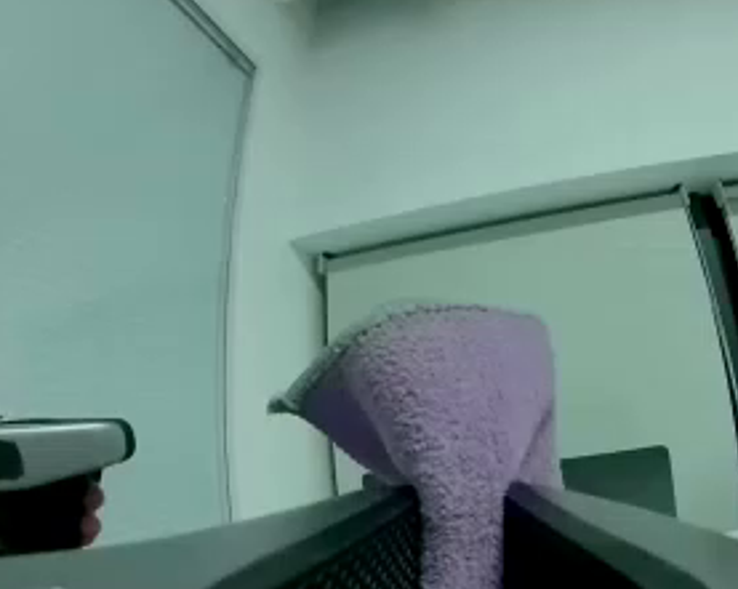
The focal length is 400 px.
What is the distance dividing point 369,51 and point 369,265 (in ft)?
3.042

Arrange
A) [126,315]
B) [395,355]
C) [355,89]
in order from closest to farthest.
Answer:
[395,355]
[126,315]
[355,89]

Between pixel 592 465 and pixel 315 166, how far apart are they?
136.0 centimetres

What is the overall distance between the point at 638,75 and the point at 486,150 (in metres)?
0.586

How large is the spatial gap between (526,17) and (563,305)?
112.8cm

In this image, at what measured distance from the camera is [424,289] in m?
1.357

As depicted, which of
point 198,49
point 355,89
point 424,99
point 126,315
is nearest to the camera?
point 126,315

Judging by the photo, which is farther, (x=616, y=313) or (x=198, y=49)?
(x=198, y=49)

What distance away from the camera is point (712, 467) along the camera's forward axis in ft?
2.674

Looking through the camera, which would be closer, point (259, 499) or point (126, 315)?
point (126, 315)

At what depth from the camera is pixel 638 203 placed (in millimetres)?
1084

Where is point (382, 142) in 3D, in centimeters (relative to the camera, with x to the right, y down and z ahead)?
(3.5, -54.5, 141.2)

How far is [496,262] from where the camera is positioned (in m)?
1.262

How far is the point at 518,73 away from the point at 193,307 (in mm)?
1276

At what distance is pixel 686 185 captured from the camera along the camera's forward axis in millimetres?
1019

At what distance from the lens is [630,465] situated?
782mm

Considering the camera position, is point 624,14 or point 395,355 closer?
point 395,355

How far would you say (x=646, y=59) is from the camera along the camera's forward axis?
3.382 ft

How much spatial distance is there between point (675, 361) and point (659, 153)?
2.073 ft

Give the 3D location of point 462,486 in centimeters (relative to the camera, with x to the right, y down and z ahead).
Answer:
(2.2, 4.9, 9.4)

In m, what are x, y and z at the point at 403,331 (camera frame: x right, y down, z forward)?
(0.009, 0.010, 0.109)

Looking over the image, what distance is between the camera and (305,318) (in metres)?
1.471

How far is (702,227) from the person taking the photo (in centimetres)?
102.8
